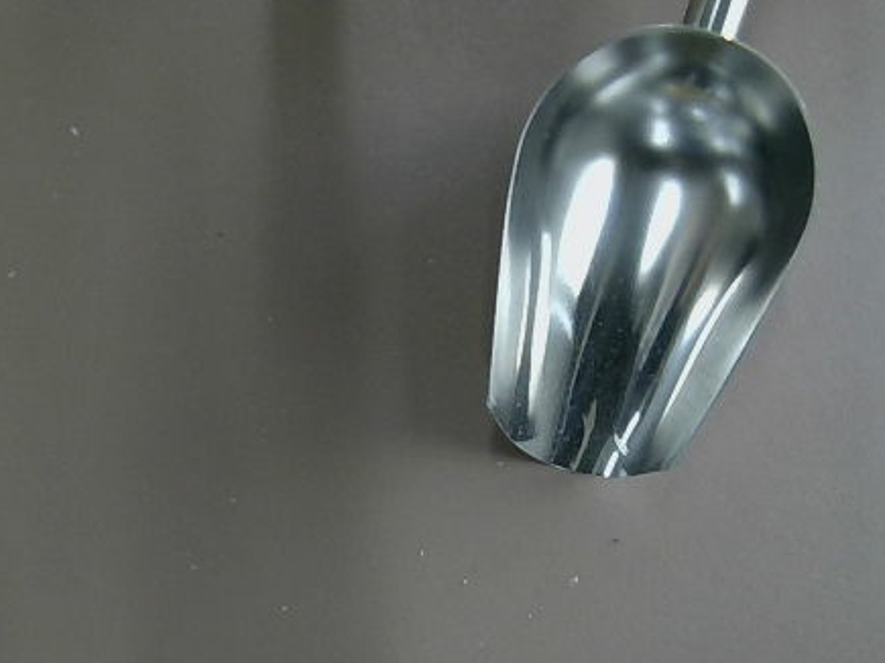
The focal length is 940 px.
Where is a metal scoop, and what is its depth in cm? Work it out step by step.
Location: (660, 192)
Edges: (512, 190), (795, 246)
Size in pixels = √((795 - 512)² + (246 - 190)²) = 288 px
True size ≈ 9.4 cm
Distance = focal length · true size / size in pixels = 940 · 9.4 / 288 = 30.7 cm
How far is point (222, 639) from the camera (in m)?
0.345
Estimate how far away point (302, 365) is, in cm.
34.4
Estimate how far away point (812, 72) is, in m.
0.343
